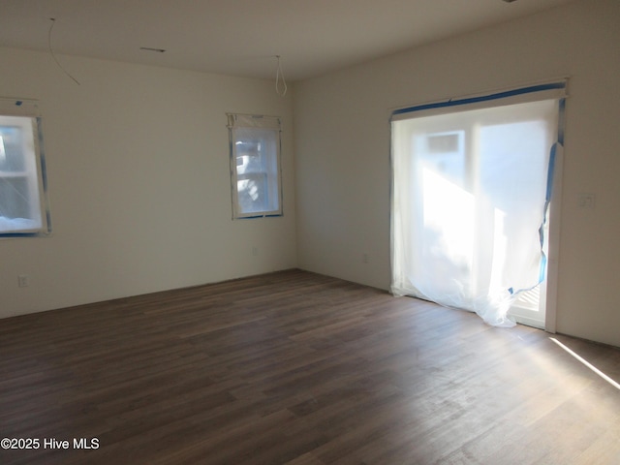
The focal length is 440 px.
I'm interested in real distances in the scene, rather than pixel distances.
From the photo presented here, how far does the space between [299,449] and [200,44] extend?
3733mm

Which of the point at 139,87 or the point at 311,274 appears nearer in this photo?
the point at 139,87

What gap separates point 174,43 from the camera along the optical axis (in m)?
4.24

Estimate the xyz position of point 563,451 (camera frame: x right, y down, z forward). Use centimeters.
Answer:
(126, 109, 219)

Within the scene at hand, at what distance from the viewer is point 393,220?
5.01 metres

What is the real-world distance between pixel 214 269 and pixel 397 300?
2.46 meters

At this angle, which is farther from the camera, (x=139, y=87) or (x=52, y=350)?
(x=139, y=87)

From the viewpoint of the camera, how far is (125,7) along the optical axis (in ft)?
10.9

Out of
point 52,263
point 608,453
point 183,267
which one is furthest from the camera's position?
point 183,267

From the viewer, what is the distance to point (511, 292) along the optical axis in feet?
13.0

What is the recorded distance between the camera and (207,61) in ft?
16.4

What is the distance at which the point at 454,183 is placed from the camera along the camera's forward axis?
4348 mm

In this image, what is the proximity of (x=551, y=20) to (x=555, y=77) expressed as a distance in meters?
0.46

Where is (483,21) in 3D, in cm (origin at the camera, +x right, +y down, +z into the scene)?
(150, -182, 380)

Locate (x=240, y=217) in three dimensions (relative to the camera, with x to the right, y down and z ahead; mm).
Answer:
(-939, -204, 5969)

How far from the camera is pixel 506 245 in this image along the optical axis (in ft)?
13.0

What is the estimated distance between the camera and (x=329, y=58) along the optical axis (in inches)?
195

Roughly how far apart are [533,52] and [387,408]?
10.1 feet

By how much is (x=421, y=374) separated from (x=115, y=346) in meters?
2.47

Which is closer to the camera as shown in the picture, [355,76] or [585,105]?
[585,105]

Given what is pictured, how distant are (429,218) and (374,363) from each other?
6.44 feet

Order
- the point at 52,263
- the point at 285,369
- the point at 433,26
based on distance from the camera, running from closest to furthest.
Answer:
the point at 285,369, the point at 433,26, the point at 52,263

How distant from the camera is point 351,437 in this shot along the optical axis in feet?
7.63
